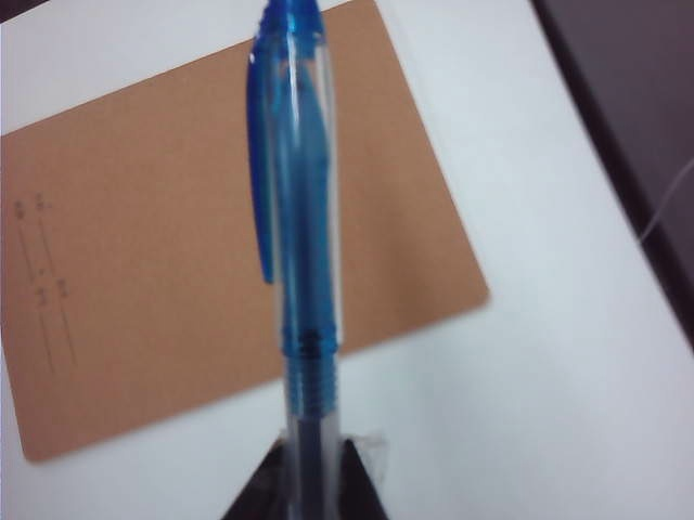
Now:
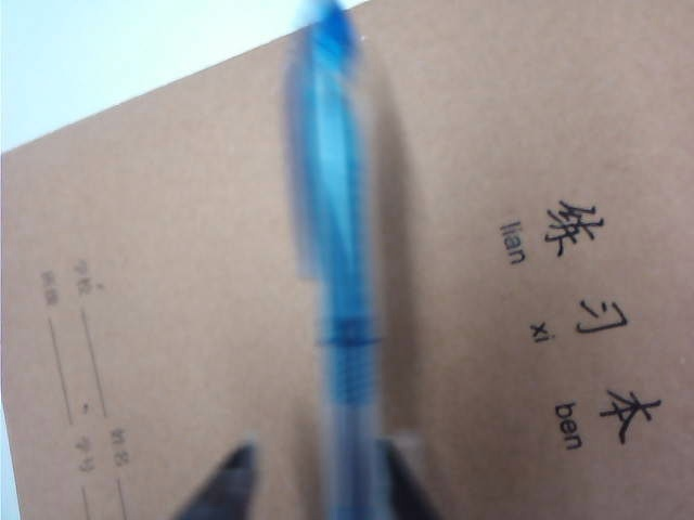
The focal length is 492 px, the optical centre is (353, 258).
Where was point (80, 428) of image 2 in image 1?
[38, 282]
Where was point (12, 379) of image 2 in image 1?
out of view
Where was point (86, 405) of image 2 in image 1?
[42, 270]
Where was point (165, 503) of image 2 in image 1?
[89, 313]
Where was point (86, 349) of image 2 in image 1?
[42, 240]
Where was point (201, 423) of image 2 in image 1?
[109, 269]
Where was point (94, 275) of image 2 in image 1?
[46, 201]
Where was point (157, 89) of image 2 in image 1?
[82, 104]
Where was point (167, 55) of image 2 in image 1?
[88, 87]
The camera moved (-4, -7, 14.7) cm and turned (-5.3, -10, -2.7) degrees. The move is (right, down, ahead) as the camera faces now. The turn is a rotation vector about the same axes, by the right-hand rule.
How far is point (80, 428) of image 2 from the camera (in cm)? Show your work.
Same point in image 1: (38, 282)
Lens distortion: small
With the camera's turn undone = (38, 282) rotated by (5.3, 10, 2.7) degrees = (148, 225)
Disparity in y = 225 - 428 = -203 px
Pixels from centre = 225 - 258 = -33 px
Depth = (focal length × move down - pixels from centre × move ahead) / disparity = (492 × (-7) - (-33) × 14.7) / (-203) = (-3444 - (-485.1)) / (-203) = -2958.9 / (-203) = 14.6 cm
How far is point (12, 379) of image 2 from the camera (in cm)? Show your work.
Same point in image 1: out of view, so can't triangulate
Depth by eye ≈ 15.5 cm
